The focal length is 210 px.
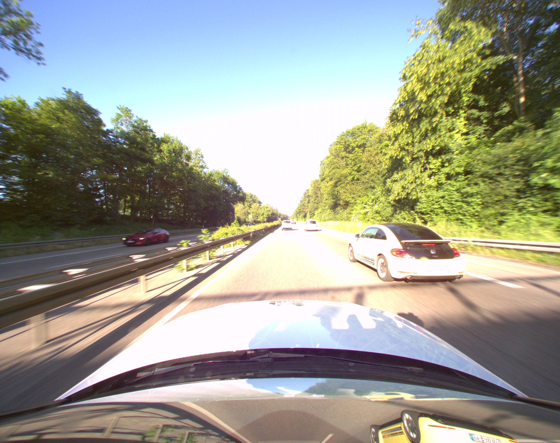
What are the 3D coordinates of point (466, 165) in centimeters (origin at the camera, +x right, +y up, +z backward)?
(1296, 381, -1486)

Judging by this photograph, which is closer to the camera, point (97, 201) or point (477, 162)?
point (477, 162)

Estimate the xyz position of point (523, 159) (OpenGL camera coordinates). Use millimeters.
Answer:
(11850, 2969, -10370)

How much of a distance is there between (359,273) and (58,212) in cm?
2642

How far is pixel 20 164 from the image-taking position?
63.6 feet

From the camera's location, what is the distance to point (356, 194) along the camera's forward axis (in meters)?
35.3

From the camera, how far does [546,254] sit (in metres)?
7.01

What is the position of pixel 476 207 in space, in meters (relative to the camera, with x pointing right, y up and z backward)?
(11.73, 0.75, -12.78)

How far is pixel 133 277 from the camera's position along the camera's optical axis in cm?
404

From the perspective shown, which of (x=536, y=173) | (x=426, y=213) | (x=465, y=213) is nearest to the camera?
(x=536, y=173)

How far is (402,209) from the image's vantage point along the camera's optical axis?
823 inches

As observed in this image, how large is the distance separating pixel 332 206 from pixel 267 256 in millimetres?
43028

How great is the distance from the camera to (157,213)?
3245 centimetres

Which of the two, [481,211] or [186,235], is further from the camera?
[186,235]

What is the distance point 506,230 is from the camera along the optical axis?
1021 centimetres

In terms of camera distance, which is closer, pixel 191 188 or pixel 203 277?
pixel 203 277

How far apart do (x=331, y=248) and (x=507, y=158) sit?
402 inches

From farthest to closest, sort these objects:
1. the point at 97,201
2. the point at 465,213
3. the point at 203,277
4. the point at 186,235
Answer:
the point at 186,235 > the point at 97,201 > the point at 465,213 > the point at 203,277

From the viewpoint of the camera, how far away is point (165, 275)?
661cm

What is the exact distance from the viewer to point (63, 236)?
1888 centimetres

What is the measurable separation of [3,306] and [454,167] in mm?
20851

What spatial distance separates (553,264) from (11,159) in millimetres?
34335

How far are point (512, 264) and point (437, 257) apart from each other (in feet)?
18.7
